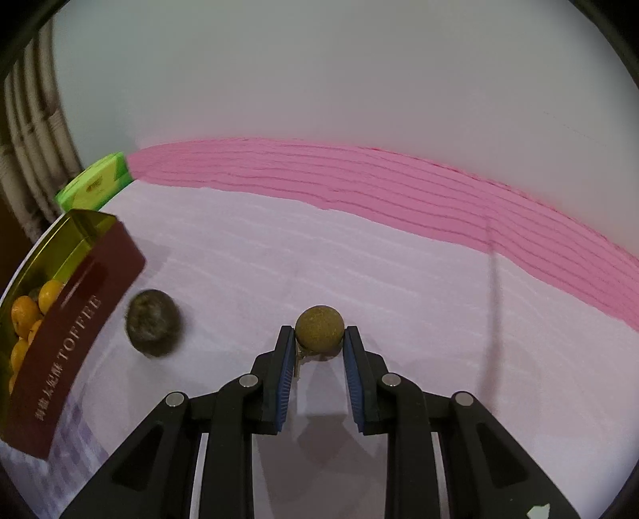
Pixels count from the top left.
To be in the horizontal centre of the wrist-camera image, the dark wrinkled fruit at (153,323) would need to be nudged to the right.
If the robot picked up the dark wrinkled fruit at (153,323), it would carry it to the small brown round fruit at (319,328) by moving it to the right in the frame.
